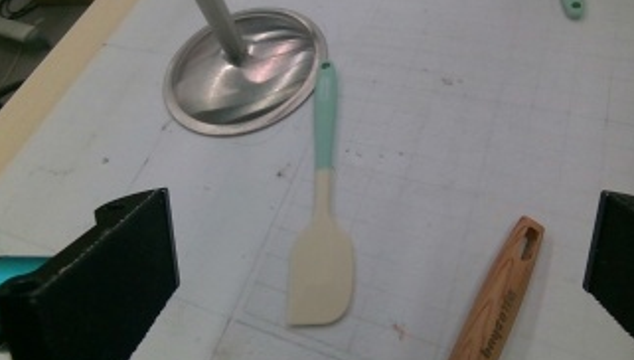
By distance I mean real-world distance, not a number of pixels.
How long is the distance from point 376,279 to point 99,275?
0.686ft

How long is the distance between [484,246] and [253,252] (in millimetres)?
149

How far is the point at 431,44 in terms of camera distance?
0.347 m

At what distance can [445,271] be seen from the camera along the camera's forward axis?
0.255 meters

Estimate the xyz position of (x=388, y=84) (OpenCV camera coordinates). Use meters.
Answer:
(0.056, -0.076, 0.336)

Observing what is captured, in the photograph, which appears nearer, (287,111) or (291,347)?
(291,347)

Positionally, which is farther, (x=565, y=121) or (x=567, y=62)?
(x=567, y=62)

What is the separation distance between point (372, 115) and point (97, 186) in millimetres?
224

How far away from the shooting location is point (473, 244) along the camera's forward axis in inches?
10.22

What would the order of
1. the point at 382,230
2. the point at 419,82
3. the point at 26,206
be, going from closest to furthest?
the point at 382,230 < the point at 419,82 < the point at 26,206

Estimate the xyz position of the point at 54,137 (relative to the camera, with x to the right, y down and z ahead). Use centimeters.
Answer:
(-23.1, -3.8, 38.8)

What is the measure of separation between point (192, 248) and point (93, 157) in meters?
0.136

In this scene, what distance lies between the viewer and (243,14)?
0.409 m

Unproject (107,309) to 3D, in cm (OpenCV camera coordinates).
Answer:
(-3.4, 2.1, 7.2)

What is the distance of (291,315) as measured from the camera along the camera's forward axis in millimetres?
262

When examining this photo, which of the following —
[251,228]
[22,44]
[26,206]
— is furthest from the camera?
[22,44]

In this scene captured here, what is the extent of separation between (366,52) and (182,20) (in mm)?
197

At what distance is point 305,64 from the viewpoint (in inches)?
14.20

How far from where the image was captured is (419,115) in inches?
12.40

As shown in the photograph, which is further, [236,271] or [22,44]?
[22,44]

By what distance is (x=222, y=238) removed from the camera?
300 millimetres

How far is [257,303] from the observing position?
271 mm
